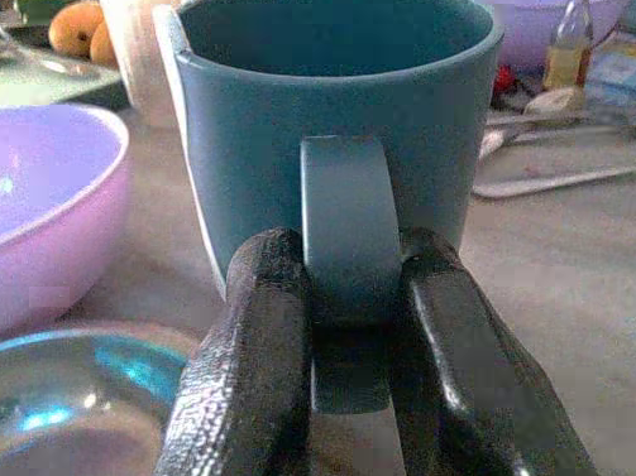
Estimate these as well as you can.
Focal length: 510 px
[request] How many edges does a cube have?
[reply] Twelve edges
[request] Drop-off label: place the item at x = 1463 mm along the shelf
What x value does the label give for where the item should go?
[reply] The label gives an x value of 1463 mm.
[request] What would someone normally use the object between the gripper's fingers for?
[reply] Drinking hot drinks
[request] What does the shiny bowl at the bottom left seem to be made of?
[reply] Shiny metal
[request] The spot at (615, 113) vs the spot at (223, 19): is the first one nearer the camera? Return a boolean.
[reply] False
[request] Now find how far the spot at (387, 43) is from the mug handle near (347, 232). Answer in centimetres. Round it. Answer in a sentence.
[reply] The distance is about 10 cm.
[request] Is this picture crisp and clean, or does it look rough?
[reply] It looks rather grainy and soft, with little fine detail.
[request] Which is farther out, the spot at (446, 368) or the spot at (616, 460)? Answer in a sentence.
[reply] The spot at (616, 460) is further.
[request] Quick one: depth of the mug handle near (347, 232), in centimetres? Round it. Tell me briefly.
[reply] 8 cm from the camera.
